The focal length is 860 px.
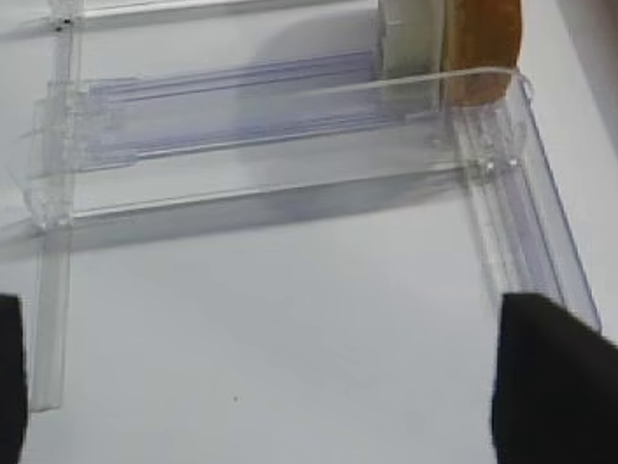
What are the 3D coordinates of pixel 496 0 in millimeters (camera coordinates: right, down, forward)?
(56, -69, 255)

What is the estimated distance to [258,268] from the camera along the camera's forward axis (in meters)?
0.308

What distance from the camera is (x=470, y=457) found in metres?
0.273

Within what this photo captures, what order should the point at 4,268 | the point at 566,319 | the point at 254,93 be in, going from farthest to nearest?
the point at 254,93 → the point at 4,268 → the point at 566,319

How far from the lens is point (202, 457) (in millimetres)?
278

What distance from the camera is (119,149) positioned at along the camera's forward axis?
0.337 meters

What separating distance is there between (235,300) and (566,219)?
12.0cm

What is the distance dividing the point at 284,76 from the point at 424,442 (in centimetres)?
15.5

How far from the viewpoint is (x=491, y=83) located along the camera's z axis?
0.285m

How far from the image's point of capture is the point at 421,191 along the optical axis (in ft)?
1.046

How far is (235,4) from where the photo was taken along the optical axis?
1.215 feet

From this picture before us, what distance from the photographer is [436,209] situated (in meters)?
0.315

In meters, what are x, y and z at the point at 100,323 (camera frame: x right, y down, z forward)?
(-0.073, 0.032, 0.302)

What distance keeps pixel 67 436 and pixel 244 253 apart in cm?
8.6

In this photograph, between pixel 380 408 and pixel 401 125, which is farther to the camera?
pixel 401 125

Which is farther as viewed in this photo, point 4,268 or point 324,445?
point 4,268

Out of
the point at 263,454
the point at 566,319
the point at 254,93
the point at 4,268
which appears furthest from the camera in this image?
the point at 254,93

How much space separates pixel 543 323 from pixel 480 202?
0.210 meters

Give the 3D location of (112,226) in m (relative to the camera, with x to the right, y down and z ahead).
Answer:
(-0.074, -0.002, 0.320)

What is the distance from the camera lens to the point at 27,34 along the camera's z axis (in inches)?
14.57

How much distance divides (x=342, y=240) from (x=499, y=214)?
0.187ft

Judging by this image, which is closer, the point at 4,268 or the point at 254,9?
the point at 4,268
